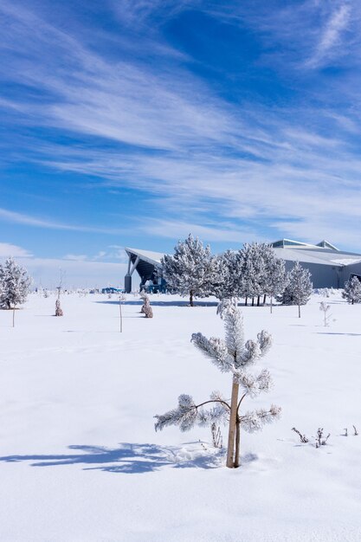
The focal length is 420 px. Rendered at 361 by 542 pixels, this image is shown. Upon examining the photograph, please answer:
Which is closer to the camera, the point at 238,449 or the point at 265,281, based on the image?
the point at 238,449

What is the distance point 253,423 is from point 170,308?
1140 inches

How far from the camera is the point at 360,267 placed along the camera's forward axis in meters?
58.0

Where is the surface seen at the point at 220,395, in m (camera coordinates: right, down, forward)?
(0.40, 1.25, 4.23)

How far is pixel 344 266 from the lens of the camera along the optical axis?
60.5 meters

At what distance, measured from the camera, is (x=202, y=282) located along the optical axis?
1455 inches

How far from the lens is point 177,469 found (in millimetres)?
3809

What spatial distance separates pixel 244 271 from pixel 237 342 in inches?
1328

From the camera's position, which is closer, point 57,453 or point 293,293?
point 57,453

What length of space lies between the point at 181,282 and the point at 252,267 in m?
6.35

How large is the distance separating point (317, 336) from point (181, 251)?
2437 cm

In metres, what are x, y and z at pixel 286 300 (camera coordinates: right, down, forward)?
(10.02, 2.75, 39.97)

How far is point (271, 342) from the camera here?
3889 mm

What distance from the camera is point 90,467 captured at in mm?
3836

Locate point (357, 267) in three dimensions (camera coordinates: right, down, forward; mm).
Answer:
(24505, -420, 58438)

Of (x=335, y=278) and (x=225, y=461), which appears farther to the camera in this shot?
(x=335, y=278)

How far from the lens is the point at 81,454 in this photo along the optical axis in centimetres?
417

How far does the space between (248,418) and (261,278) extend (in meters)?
33.8

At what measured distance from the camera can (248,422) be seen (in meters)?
4.00

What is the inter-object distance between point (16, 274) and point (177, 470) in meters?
32.8

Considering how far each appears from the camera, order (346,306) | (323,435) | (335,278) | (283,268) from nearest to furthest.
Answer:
1. (323,435)
2. (346,306)
3. (283,268)
4. (335,278)

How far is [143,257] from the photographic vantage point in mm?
61344

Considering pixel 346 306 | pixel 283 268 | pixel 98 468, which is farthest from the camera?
pixel 283 268
